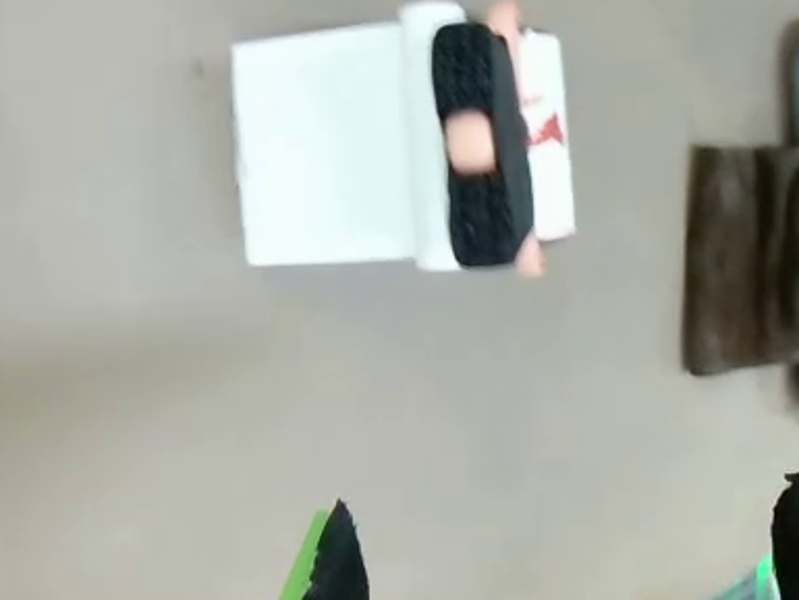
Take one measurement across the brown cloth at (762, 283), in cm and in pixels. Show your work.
Physical size ≈ 16.1 cm
Edge pixels: (758, 364), (771, 148)
Size in pixels = √((771 − 758)² + (364 − 148)²) = 216 px
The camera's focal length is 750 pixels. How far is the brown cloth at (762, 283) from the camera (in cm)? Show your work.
Depth = focal length × physical size / size in pixels = 750 × 16.1 / 216 = 55.9 cm
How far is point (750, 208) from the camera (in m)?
0.53
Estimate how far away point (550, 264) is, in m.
0.45
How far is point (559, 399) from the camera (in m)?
0.46
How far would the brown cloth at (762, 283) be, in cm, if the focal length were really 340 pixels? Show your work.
Depth = focal length × physical size / size in pixels = 340 × 16.1 / 216 = 25.3 cm
